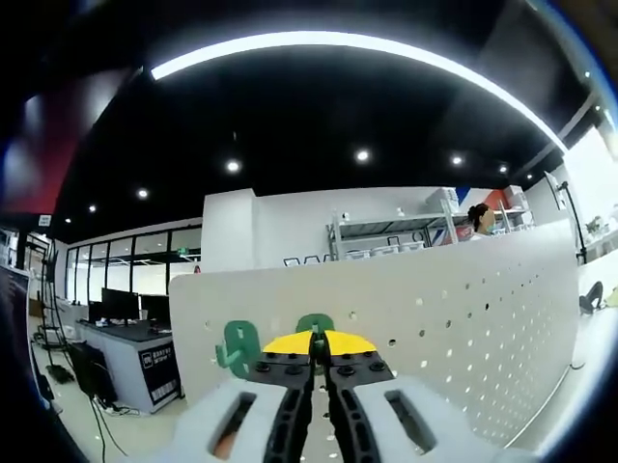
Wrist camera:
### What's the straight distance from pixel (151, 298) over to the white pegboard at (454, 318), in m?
3.81

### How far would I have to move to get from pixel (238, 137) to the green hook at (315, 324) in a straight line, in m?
2.77

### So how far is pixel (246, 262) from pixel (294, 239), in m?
0.72

